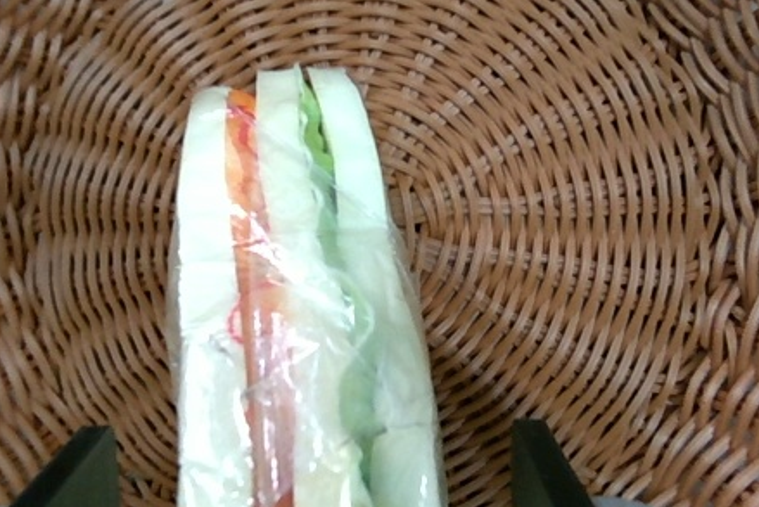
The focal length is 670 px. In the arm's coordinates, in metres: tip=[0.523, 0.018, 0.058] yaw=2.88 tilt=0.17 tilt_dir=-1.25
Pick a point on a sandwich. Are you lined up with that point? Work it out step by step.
Sandwich: pixel (305, 367)
Spot straight below the gripper: (309, 401)
Error right in the picture ≈ 0.005 m
Error up in the picture ≈ 0.019 m
Picture right, in the arm's axes = (cos(yaw), sin(yaw)) = (cos(2.88), sin(2.88)) = (-0.966, 0.259)
Picture up, in the arm's axes = (-sin(yaw), cos(yaw)) = (-0.259, -0.966)
Move = error right × picture right + error up × picture up = 0.005 × (-0.966, 0.259) + 0.019 × (-0.259, -0.966) = (-0.010, -0.017) m
New position = tip + move = (0.523, 0.018) + (-0.010, -0.017) = (0.513, 0.001) m
Length of the move = √((-0.010)² + (-0.017)²) = 0.01972 m
Lined up (within 0.02 m)? 0.01972 < 0.02, so yes
